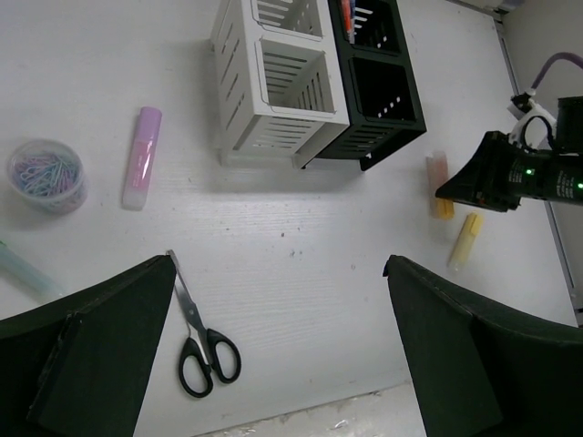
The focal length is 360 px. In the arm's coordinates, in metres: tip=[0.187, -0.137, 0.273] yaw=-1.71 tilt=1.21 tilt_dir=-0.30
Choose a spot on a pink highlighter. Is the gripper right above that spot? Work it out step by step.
Pink highlighter: pixel (142, 158)
Spot straight below the gripper: (194, 305)
Offset right in the picture ≈ -0.068 m
Offset up in the picture ≈ 0.156 m
Picture right, in the arm's axes = (cos(yaw), sin(yaw)) = (cos(-1.71), sin(-1.71)) = (-0.139, -0.990)
Picture up, in the arm's axes = (-sin(yaw), cos(yaw)) = (0.990, -0.139)
Move = offset right × picture right + offset up × picture up = -0.068 × (-0.139, -0.990) + 0.156 × (0.990, -0.139) = (0.164, 0.046) m
Target = tip + move = (0.187, -0.137) + (0.164, 0.046) = (0.351, -0.091) m
Distance to move = √(0.164² + 0.046²) = 0.170 m
Lined up (within 0.02 m)? 0.170 ≥ 0.02, so no
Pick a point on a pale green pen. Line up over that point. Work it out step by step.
Pale green pen: pixel (23, 269)
Spot straight below the gripper: (194, 305)
Offset right in the picture ≈ -0.158 m
Offset up in the picture ≈ 0.027 m
Picture right, in the arm's axes = (cos(yaw), sin(yaw)) = (cos(-1.71), sin(-1.71)) = (-0.139, -0.990)
Picture up, in the arm's axes = (-sin(yaw), cos(yaw)) = (0.990, -0.139)
Move = offset right × picture right + offset up × picture up = -0.158 × (-0.139, -0.990) + 0.027 × (0.990, -0.139) = (0.049, 0.153) m
Target = tip + move = (0.187, -0.137) + (0.049, 0.153) = (0.236, 0.016) m
Distance to move = √(0.049² + 0.153²) = 0.161 m
Lined up to begin with (within 0.02 m)? 0.161 ≥ 0.02, so no
